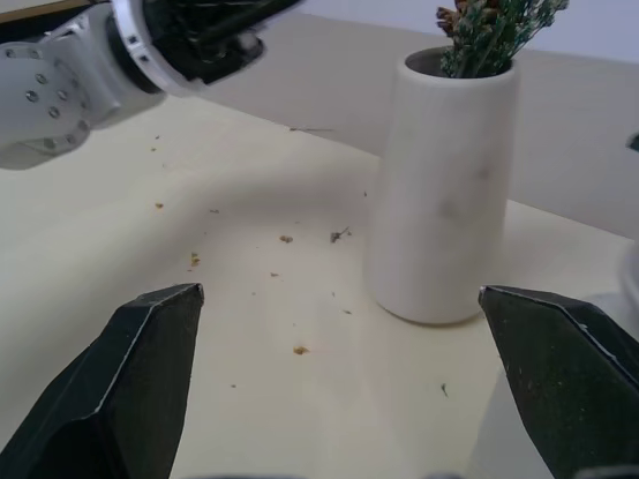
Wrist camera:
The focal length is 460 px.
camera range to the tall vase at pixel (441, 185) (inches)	8.5
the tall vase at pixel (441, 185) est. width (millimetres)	67
